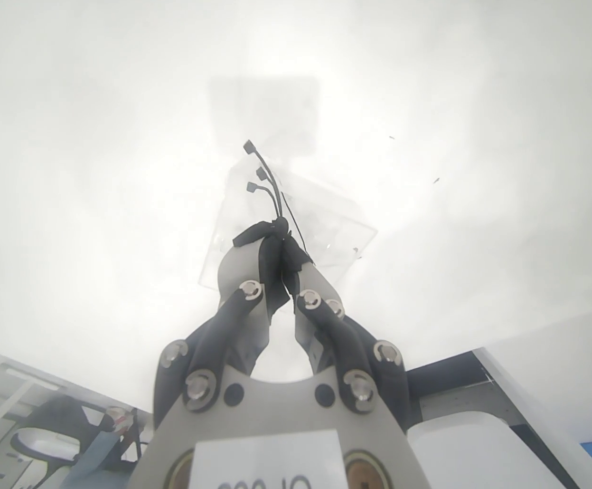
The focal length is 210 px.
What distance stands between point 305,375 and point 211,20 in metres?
0.363

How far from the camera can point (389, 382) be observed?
0.224ft

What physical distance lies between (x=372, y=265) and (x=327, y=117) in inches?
5.08

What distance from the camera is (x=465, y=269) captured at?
20.3 centimetres

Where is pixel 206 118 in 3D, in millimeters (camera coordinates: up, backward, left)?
(82, -135, 59)

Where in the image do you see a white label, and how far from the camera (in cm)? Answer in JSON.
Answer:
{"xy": [268, 463], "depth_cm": 4.7}

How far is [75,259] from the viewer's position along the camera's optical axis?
19.4 centimetres

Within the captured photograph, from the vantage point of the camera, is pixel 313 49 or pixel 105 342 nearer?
pixel 313 49

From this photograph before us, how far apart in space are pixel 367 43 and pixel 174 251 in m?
0.204

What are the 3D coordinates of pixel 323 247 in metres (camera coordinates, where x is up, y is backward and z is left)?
(-0.003, -0.189, -0.023)

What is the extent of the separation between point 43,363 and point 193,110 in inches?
17.07

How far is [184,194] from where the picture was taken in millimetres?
161

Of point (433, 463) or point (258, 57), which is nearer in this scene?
point (258, 57)

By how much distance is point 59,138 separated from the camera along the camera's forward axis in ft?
0.455

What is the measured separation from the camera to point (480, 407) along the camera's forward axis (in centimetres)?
48.5

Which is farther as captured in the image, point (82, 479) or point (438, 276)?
point (82, 479)

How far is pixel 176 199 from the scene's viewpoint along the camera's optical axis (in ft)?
0.535

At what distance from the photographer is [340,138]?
0.471 feet

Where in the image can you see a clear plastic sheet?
(332, 218)
